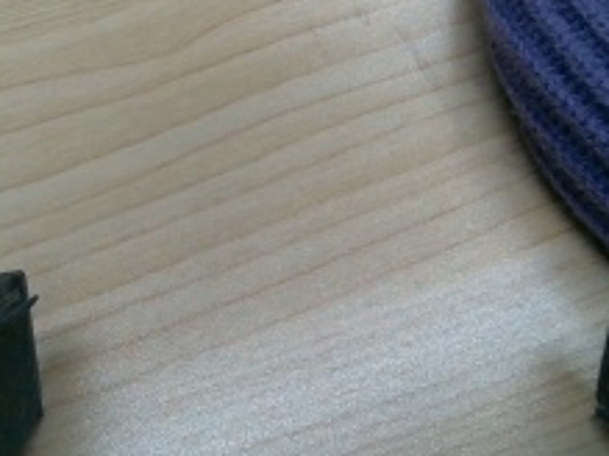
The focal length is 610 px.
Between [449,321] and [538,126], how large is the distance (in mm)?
41

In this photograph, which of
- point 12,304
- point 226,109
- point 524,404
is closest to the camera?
point 12,304

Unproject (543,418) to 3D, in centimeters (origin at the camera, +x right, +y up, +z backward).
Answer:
(3.8, -3.1, -9.8)

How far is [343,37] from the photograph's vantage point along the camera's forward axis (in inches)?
5.47

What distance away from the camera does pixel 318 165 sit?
0.121 meters

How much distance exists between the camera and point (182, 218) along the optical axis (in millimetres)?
113

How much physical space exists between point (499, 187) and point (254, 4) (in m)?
0.070

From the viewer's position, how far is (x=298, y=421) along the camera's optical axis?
96 mm

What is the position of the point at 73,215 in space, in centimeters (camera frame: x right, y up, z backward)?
(-4.4, 0.2, -11.2)

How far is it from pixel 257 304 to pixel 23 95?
7.0 cm

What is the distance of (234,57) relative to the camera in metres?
0.134

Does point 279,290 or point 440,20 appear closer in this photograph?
point 279,290

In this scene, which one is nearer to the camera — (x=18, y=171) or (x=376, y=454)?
(x=376, y=454)

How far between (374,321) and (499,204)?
3.5cm

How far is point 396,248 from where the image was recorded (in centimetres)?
11.3

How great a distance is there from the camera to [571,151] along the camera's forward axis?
11.3 centimetres

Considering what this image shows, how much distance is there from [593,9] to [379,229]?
0.054 meters

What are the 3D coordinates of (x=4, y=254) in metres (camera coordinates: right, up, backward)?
(-0.056, -0.005, -0.107)

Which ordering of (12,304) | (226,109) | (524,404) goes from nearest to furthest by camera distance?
(12,304) → (524,404) → (226,109)

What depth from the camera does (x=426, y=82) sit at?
0.438 ft

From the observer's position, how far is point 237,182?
0.118m

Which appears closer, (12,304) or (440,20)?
(12,304)

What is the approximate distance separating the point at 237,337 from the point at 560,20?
0.268 feet
